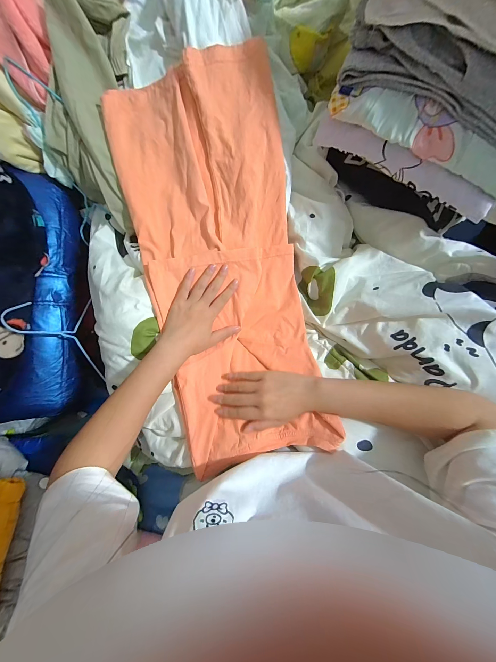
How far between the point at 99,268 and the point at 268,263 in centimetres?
29.8

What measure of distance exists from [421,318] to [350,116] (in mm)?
299

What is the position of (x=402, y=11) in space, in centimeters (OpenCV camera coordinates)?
(16.6, -34.4, 25.6)

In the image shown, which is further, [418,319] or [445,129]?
[418,319]

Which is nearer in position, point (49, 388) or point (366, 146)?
point (366, 146)

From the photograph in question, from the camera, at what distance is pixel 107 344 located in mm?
382

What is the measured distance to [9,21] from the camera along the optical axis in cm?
35.8

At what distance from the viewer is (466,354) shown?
1.062 ft

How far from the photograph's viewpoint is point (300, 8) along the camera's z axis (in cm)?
41.3

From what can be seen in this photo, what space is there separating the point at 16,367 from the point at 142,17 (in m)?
0.65

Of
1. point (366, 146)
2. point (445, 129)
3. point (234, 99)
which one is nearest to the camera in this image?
point (445, 129)

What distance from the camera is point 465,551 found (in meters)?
0.19

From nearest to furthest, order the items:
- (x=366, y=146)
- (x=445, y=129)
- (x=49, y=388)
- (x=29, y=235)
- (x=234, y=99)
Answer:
1. (x=445, y=129)
2. (x=366, y=146)
3. (x=234, y=99)
4. (x=29, y=235)
5. (x=49, y=388)

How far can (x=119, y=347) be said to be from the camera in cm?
37.7

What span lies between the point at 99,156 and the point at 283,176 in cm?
30.9

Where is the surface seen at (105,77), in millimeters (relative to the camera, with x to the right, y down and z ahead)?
(-238, -423, 397)

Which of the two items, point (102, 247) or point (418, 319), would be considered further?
point (102, 247)

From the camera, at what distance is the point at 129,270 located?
16.39 inches

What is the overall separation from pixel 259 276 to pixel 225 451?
0.30 metres

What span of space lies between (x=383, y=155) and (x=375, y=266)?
168 millimetres

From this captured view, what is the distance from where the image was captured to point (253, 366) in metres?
0.42

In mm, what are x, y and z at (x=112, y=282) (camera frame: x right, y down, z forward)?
(-227, -80, 398)

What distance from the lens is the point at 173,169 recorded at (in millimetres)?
411
